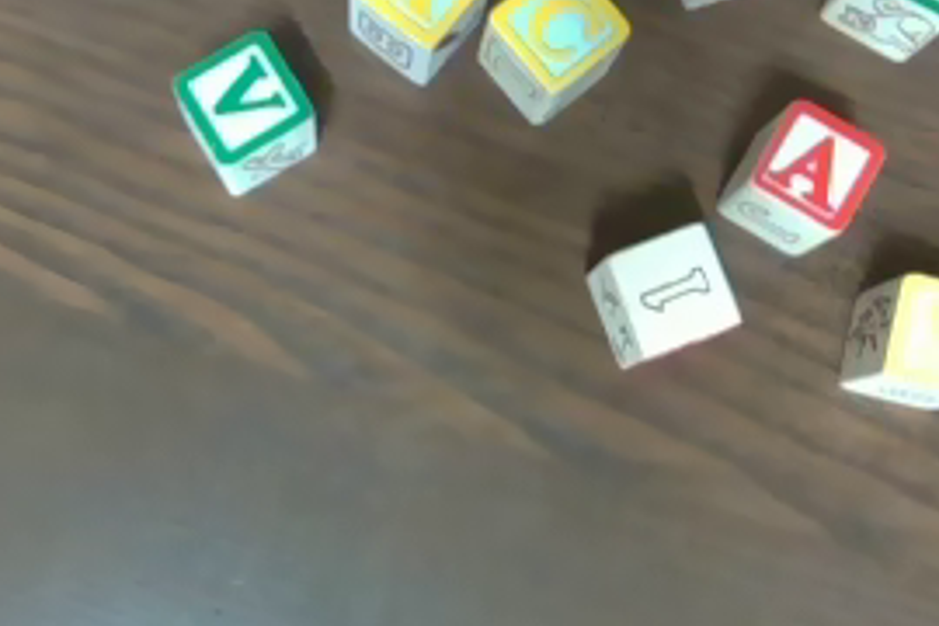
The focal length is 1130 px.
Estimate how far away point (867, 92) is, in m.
0.34
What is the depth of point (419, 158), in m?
0.34
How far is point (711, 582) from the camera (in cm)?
33.3
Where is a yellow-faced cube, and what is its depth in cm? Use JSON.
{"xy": [926, 339], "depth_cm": 30.6}
